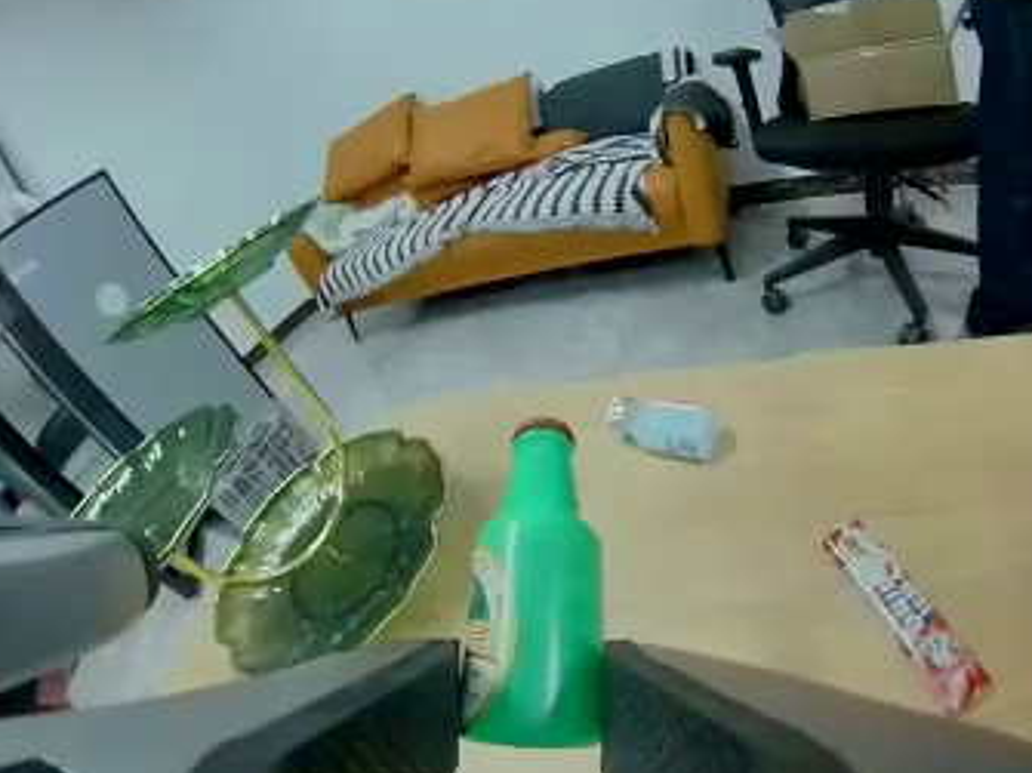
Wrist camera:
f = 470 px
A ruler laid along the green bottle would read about eight centimetres.
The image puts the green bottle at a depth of eleven centimetres.
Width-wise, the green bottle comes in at three centimetres.
